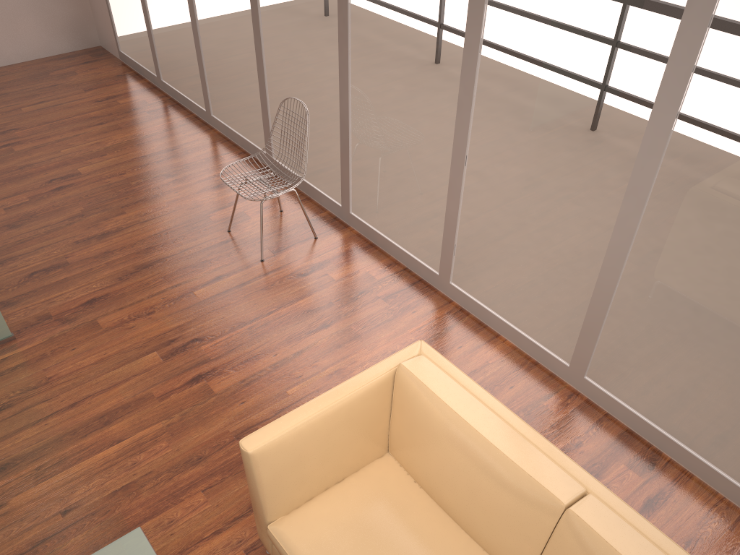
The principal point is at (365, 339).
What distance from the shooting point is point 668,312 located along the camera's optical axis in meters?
2.80

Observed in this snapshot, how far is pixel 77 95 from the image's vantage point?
20.6 feet

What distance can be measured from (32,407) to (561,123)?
117 inches

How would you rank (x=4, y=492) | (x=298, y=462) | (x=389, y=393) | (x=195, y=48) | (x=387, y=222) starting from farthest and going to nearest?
(x=195, y=48)
(x=387, y=222)
(x=4, y=492)
(x=389, y=393)
(x=298, y=462)

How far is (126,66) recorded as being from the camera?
22.5ft

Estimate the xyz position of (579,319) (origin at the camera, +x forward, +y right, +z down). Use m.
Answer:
(3.23, 1.08, -0.10)

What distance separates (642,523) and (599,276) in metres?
1.36

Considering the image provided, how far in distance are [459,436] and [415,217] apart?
6.67ft

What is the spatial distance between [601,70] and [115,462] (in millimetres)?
2788

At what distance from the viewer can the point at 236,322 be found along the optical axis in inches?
151

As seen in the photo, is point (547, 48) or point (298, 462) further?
point (547, 48)

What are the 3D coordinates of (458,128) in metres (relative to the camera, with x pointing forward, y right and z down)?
(3.33, 0.49, -1.10)

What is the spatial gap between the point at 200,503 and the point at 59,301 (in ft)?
6.02

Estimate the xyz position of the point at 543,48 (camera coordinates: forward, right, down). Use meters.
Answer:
(2.73, 0.76, -1.25)

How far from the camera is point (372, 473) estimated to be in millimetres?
2580

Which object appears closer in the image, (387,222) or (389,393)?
(389,393)

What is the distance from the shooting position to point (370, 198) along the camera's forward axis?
4.26 m

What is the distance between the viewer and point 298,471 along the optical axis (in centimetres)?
236

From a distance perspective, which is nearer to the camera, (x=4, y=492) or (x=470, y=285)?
(x=4, y=492)

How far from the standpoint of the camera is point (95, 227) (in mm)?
4579

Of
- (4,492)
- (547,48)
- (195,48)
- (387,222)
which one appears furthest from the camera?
(195,48)

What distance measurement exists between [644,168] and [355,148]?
6.70 ft

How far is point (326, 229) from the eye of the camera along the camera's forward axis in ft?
15.1
